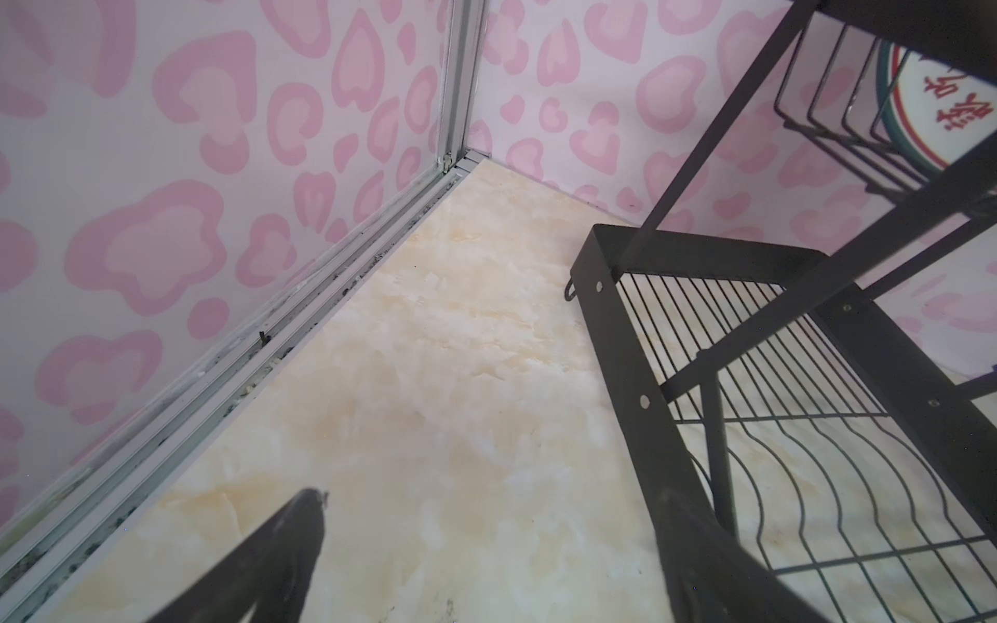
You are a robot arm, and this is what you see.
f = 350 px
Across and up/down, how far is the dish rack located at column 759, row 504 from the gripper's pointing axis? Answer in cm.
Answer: right 19.4 cm, then down 13.9 cm
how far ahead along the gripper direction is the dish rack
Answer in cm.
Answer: 9.9 cm
